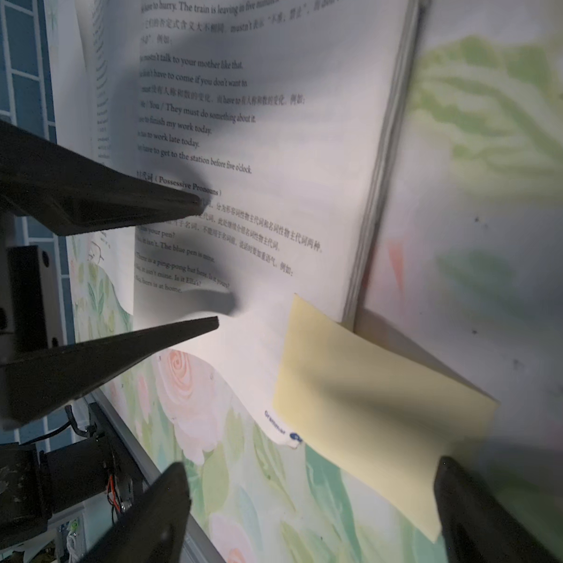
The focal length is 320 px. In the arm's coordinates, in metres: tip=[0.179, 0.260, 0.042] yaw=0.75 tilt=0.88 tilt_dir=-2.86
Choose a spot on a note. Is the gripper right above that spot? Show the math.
Note: at (384, 396)
Going straight down, the gripper lands at: (366, 432)
Gap right in the image ≈ 0.007 m
Gap up in the image ≈ 0.014 m
Image right, in the arm's axes = (cos(yaw), sin(yaw)) = (cos(0.75), sin(0.75)) = (0.732, 0.682)
Image up, in the arm's axes = (-sin(yaw), cos(yaw)) = (-0.682, 0.732)
Move = gap right * image right + gap up * image up = 0.007 * (0.732, 0.682) + 0.014 * (-0.682, 0.732) = (-0.004, 0.015) m
Target = tip + move = (0.179, 0.260) + (-0.004, 0.015) = (0.175, 0.275) m
Distance to move = sqrt((-0.004)^2 + 0.015^2) = 0.016 m
Lined up (within 0.02 m)? 0.016 < 0.02, so yes
